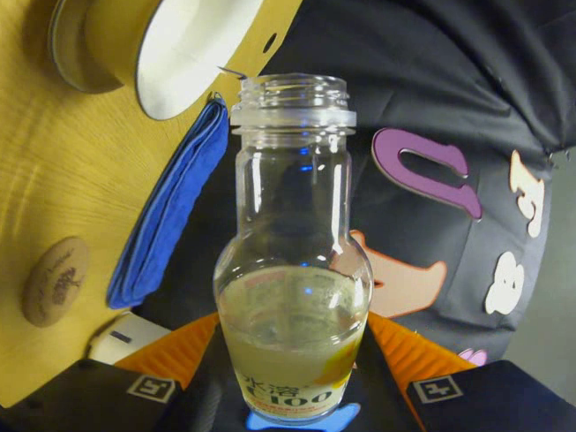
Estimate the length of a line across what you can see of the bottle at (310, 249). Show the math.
True span ≈ 5.1 cm
Endpoints: (224, 249), (362, 249)
Span in pixels = 362 - 224 = 138 px
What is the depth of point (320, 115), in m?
0.082
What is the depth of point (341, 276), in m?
0.091
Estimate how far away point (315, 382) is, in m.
0.089
